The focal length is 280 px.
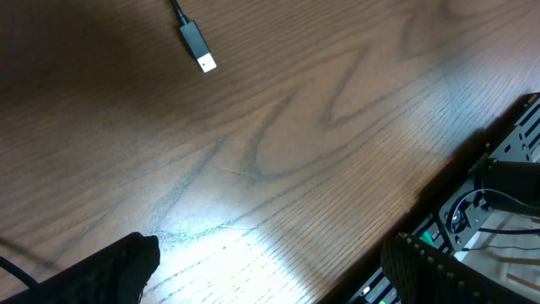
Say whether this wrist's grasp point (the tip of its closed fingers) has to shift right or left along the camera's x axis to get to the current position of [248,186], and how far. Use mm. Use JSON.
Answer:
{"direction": "left", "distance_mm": 21}

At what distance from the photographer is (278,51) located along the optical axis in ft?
0.864

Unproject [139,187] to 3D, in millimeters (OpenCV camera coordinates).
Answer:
(-105, 28, 217)

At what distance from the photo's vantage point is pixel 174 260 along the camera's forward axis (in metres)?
0.229

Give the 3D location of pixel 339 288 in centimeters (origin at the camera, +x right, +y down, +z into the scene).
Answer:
(7.4, 14.9, 30.0)

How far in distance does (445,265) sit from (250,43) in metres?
0.232

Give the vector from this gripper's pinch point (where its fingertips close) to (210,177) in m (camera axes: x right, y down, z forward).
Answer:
(-0.053, -0.012, 0.145)

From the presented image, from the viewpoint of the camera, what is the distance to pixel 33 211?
0.624 feet

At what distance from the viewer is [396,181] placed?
1.085 ft

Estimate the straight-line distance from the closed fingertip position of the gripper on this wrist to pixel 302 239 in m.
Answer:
0.195

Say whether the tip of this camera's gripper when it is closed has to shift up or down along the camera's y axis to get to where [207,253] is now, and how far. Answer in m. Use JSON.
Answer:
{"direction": "down", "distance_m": 0.055}

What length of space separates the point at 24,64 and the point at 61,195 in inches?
3.69

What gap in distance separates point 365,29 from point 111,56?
0.257 meters

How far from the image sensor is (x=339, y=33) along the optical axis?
11.50 inches

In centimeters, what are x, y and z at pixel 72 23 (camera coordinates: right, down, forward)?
(-14.5, -9.4, 19.7)

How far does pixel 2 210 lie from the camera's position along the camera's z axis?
0.184 meters

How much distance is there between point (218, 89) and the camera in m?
0.241

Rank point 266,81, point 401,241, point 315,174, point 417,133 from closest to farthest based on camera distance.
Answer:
1. point 401,241
2. point 266,81
3. point 315,174
4. point 417,133

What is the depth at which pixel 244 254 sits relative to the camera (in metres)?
0.254

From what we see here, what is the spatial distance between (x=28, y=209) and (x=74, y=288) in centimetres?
18.0

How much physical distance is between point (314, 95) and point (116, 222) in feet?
0.692

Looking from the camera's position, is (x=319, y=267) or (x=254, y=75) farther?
(x=319, y=267)

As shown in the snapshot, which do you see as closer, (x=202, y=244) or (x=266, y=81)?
(x=202, y=244)

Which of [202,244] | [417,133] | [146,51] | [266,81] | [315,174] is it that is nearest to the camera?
[146,51]

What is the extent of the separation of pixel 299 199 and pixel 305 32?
16.8 cm

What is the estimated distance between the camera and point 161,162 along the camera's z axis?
0.223 m

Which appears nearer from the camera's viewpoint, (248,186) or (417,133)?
(248,186)
